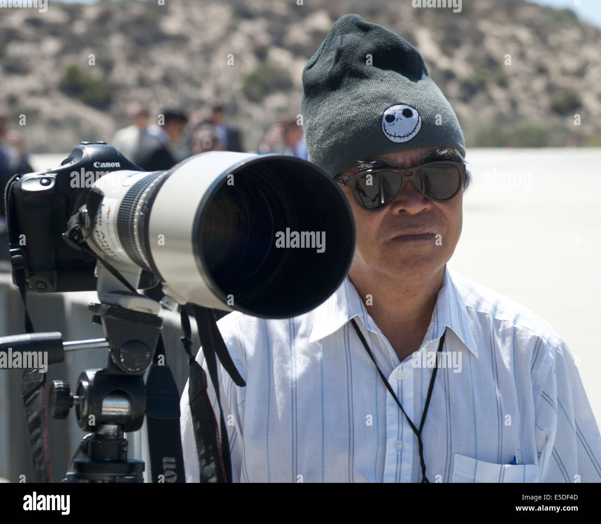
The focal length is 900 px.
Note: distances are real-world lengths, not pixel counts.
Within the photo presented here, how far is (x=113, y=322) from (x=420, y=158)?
94 centimetres

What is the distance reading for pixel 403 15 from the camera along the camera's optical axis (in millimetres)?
66562

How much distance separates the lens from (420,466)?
2.09m

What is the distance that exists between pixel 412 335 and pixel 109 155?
2.96 ft

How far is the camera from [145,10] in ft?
200

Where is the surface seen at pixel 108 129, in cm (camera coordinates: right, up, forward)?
(-1133, 786, 5338)

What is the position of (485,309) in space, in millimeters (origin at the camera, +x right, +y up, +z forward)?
(475, -123, 2316)

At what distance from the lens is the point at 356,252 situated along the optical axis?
92.6 inches

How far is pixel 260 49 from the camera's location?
6181 cm

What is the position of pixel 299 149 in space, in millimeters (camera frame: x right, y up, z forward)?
(-12, 1193, 9602)

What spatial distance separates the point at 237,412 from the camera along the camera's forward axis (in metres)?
2.16

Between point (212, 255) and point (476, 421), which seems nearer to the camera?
point (212, 255)

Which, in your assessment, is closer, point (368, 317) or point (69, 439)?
point (368, 317)

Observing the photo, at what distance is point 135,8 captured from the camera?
2397 inches

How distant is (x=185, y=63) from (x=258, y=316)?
2319 inches

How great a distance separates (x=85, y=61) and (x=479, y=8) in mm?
30692

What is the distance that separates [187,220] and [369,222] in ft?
3.03

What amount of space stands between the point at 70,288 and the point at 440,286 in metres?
0.94

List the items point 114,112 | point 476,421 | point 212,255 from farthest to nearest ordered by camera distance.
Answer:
1. point 114,112
2. point 476,421
3. point 212,255

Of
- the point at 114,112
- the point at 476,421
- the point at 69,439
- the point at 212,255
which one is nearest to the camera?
the point at 212,255

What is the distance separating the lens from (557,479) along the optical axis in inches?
84.7

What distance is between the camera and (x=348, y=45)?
2373mm

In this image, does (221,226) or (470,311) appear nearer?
(221,226)
